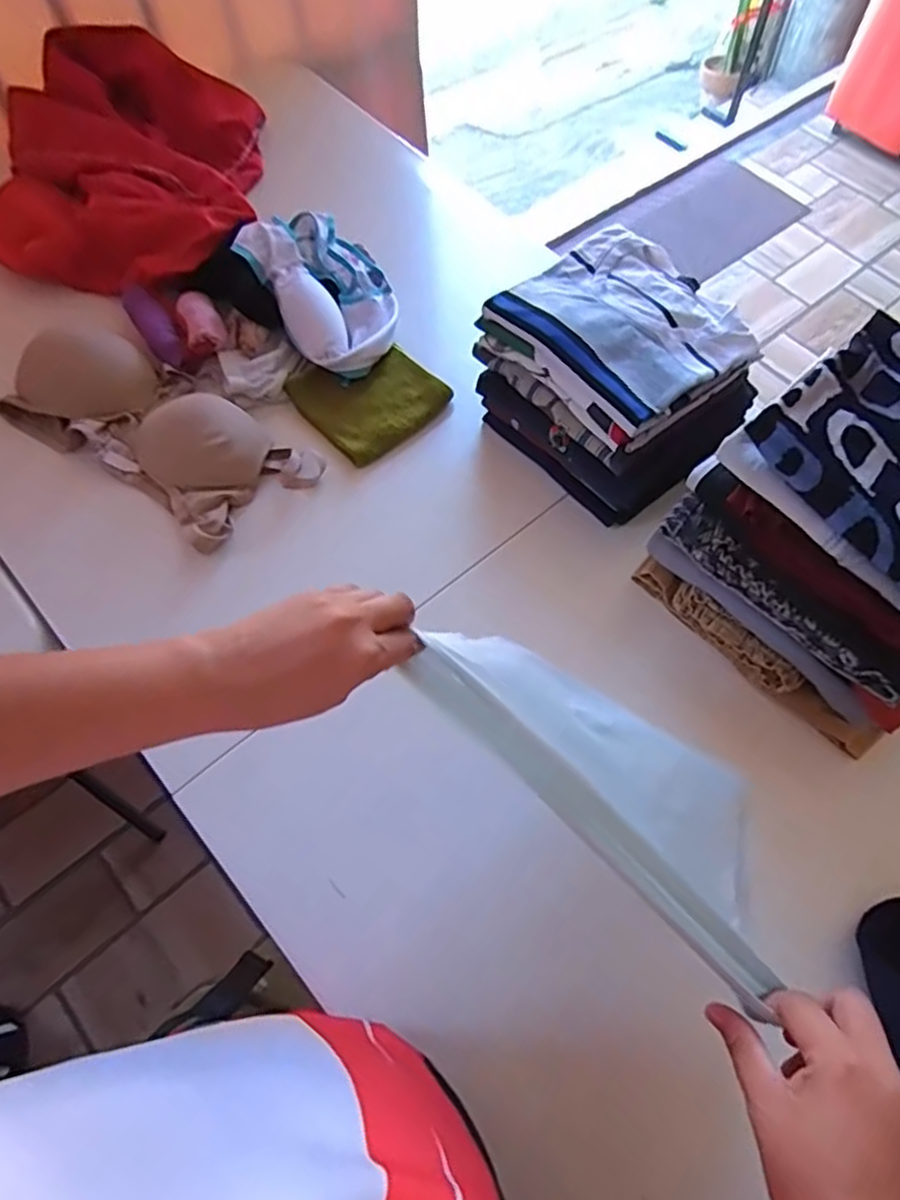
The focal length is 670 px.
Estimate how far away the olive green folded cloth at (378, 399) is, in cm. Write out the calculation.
Endpoints: (318, 432), (414, 360)
Actual size ~ 13.6 cm
Size in the image = sqrt((414 - 318)**2 + (432 - 360)**2) = 120 px
Distance = focal length * actual size / size in the image = 670 * 13.6 / 120 = 75.9 cm
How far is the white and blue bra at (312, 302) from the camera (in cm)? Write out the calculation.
Endpoints: (263, 220), (363, 376)
Actual size ~ 21.8 cm
Size in the image = sqrt((363 - 263)**2 + (376 - 220)**2) = 185 px
Distance = focal length * actual size / size in the image = 670 * 21.8 / 185 = 79.0 cm
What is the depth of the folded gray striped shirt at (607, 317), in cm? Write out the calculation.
Endpoints: (486, 301), (757, 355)
Actual size ~ 27.1 cm
Size in the image = sqrt((757 - 486)**2 + (355 - 301)**2) = 276 px
Distance = focal length * actual size / size in the image = 670 * 27.1 / 276 = 65.8 cm
